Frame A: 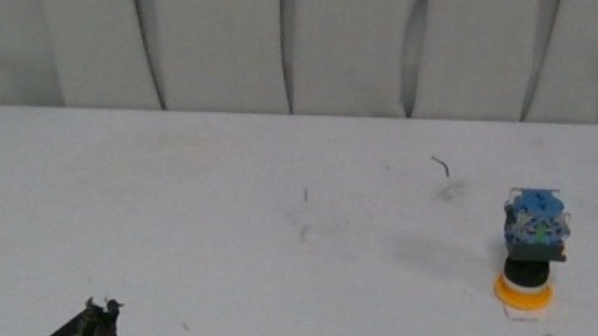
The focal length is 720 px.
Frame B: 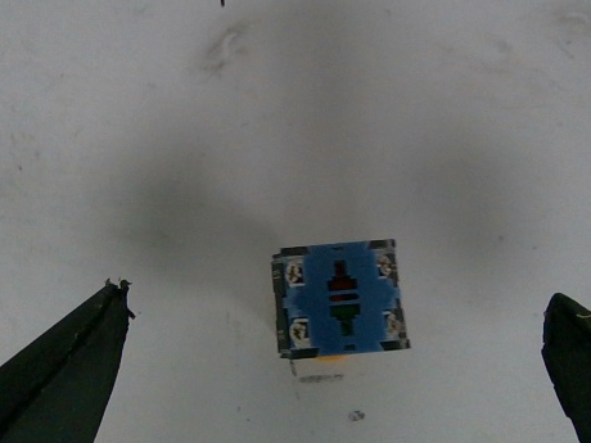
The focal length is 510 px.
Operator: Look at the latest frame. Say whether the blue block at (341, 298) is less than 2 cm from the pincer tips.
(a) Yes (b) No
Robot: (b)
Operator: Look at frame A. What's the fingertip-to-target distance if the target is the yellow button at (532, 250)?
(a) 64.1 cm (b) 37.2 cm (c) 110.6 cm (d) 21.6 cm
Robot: (b)
